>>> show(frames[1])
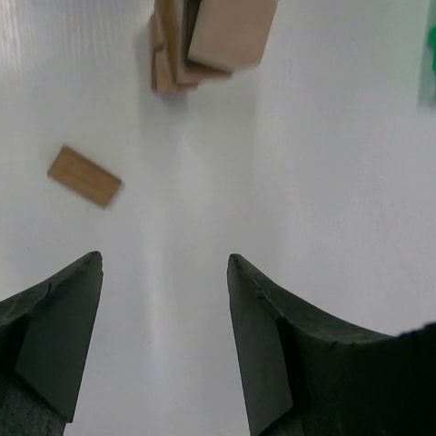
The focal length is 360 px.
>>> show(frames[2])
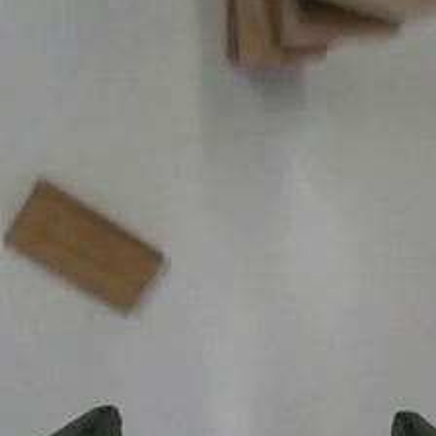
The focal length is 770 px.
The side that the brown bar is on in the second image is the left.
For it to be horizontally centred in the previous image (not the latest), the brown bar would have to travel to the right.
